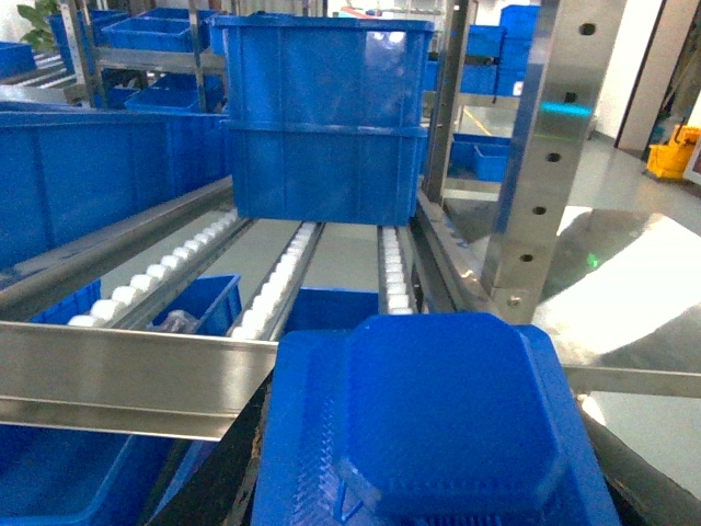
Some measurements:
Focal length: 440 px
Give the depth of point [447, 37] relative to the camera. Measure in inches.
35.4 in.

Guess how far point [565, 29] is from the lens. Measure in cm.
32.9 cm.

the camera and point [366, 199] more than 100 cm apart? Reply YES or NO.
NO.

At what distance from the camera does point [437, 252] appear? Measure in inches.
24.4 in.

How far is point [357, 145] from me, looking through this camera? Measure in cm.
73.9 cm.

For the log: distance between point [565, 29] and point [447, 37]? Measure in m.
0.645 m.

